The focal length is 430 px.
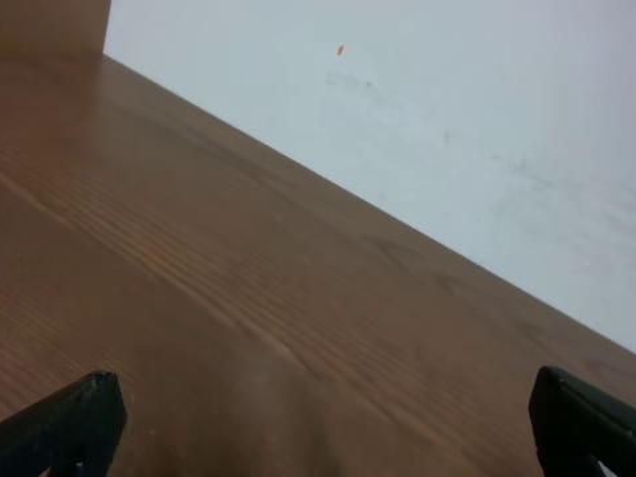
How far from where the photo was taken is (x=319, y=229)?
1.618 feet

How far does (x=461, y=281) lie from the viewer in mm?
534

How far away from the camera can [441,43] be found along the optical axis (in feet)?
1.657

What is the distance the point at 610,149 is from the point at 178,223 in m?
0.490

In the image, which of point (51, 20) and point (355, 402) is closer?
point (355, 402)

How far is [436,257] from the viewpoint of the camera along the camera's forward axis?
0.557 meters

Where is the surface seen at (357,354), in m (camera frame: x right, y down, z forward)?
(0.032, 0.095, 0.352)

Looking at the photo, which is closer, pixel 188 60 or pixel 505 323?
pixel 505 323

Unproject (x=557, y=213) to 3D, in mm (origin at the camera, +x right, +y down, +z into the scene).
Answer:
(306, -31, 548)

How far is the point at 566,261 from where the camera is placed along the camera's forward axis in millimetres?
570

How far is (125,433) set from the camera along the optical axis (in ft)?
0.748

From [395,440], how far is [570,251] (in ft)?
1.324

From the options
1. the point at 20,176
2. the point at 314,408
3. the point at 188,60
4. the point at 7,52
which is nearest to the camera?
the point at 314,408

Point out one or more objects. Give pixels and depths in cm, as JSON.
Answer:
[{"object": "white wall", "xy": [486, 119], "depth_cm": 52.5}]

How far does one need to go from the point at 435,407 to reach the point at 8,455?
0.326m

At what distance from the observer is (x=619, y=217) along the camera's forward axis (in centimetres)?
52.8

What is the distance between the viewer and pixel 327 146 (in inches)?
23.68

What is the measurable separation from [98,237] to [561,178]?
1.690 ft
